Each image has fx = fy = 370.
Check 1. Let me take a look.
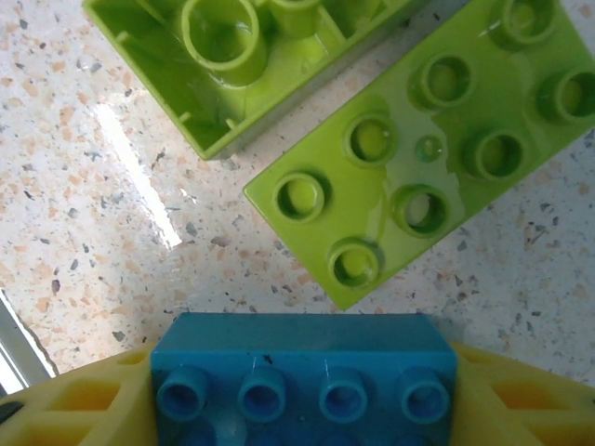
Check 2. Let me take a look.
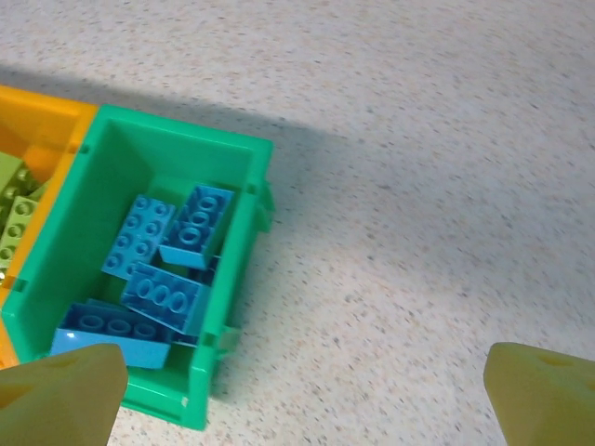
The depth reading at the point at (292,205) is 29.8 centimeters.
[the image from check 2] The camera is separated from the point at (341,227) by 29.1 centimeters.
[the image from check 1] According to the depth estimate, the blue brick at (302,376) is 7.5 centimeters from the camera.
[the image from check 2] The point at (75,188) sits 22.2 centimeters from the camera.
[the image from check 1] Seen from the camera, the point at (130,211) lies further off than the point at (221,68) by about 2.6 centimeters.
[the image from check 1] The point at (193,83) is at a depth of 7.7 centimeters.
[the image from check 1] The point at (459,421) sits 6.9 centimeters from the camera.
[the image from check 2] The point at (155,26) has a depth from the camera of 35.9 centimeters.
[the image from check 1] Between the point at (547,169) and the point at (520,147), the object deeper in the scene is the point at (547,169).
